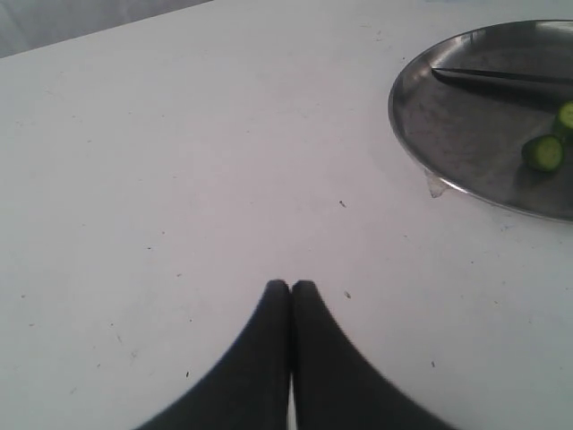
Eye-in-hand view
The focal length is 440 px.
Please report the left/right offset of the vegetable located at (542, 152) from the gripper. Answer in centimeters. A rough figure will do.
Right 16 centimeters
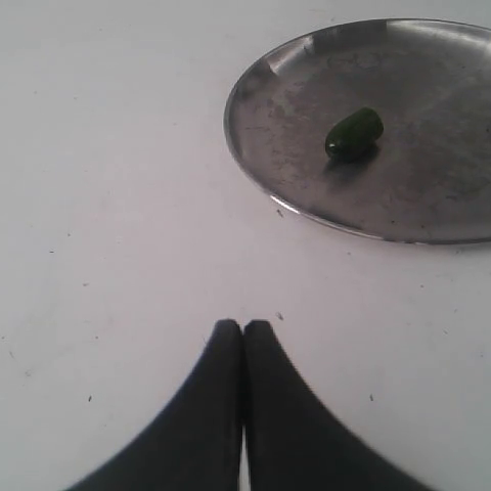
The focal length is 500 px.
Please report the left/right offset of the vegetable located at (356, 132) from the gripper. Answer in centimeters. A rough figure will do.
Right 7 centimeters
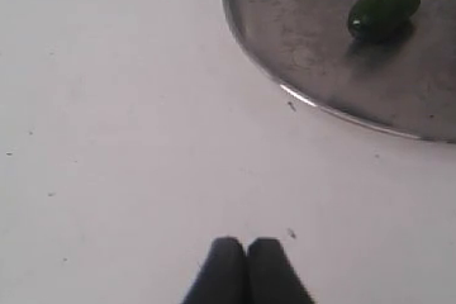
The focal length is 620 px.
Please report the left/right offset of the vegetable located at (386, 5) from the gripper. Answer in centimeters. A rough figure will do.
Right 7 centimeters
